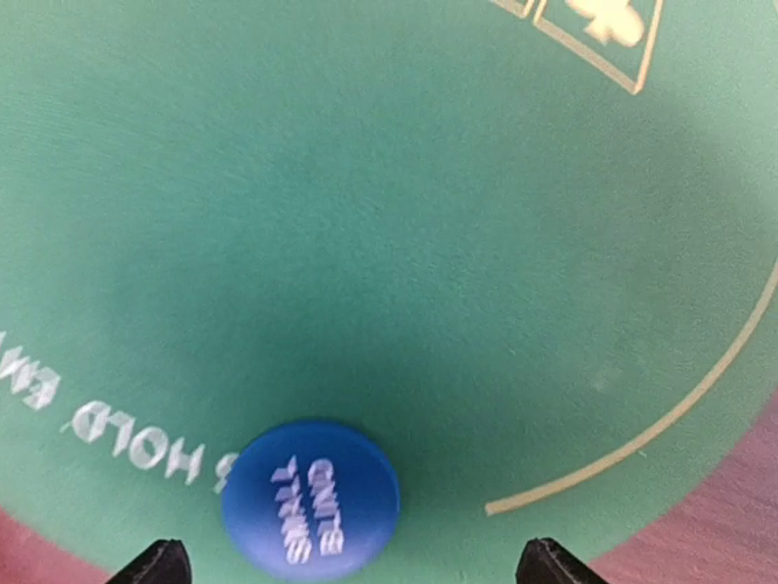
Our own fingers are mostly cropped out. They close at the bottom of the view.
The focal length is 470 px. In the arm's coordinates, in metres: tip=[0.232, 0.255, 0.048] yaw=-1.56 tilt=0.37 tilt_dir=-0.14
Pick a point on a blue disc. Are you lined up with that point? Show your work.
Blue disc: at (311, 499)
Going straight down, the gripper lands at: (348, 518)
Offset right in the picture: about -0.010 m
Offset up in the picture: about 0.006 m
Picture right, in the arm's axes = (cos(yaw), sin(yaw)) = (cos(-1.56), sin(-1.56)) = (0.011, -1.000)
Picture up, in the arm's axes = (-sin(yaw), cos(yaw)) = (1.000, 0.011)
Move = offset right * picture right + offset up * picture up = -0.010 * (0.011, -1.000) + 0.006 * (1.000, 0.011) = (0.006, 0.010) m
Target = tip + move = (0.232, 0.255) + (0.006, 0.010) = (0.238, 0.265) m
Distance to move = sqrt(0.006^2 + 0.010^2) = 0.012 m
Lined up (within 0.02 m)? 0.012 < 0.02, so yes
